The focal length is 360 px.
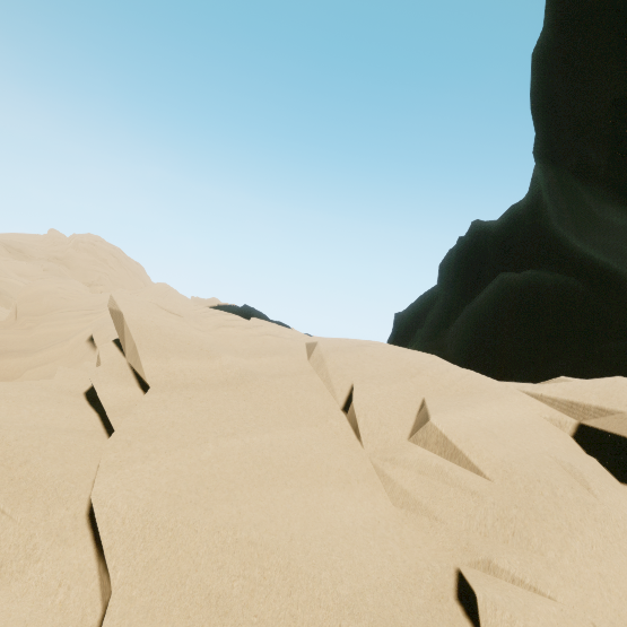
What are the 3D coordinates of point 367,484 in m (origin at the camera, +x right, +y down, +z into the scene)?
(0.39, 1.25, 2.68)

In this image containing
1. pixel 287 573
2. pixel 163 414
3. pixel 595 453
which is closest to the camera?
pixel 287 573

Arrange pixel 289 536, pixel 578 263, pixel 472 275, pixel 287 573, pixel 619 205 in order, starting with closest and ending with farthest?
pixel 287 573 → pixel 289 536 → pixel 619 205 → pixel 578 263 → pixel 472 275

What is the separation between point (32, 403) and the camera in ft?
9.34

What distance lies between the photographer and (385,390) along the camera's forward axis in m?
3.46

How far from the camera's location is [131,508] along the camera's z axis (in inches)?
77.3

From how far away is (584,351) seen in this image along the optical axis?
1073 centimetres

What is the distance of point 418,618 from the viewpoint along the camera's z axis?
75.0 inches

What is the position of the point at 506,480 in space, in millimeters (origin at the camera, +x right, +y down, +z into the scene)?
(1285, 1121, 2498)

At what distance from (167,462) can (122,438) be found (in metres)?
0.37

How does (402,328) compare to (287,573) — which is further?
(402,328)

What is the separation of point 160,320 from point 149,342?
1.53ft

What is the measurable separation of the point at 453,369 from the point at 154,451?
9.80 ft

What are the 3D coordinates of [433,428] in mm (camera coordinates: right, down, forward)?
(923, 898, 2870)

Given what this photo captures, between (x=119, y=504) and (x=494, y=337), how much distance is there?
12962 millimetres

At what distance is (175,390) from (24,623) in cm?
157

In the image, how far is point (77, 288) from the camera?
1272 cm

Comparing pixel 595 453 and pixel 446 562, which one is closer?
pixel 446 562

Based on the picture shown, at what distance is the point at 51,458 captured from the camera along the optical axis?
232cm

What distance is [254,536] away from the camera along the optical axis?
200 centimetres

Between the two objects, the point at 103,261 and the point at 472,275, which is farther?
the point at 103,261

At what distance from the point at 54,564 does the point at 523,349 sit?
12962 millimetres

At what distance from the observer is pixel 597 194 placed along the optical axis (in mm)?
8976
